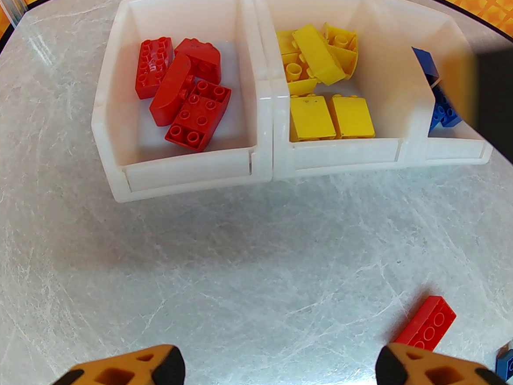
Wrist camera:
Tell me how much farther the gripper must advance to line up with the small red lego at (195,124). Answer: 0.173 m forward.
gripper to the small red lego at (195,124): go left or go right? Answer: Easy: left.
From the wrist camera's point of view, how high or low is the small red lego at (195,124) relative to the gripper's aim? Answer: I'd say 0.042 m up.
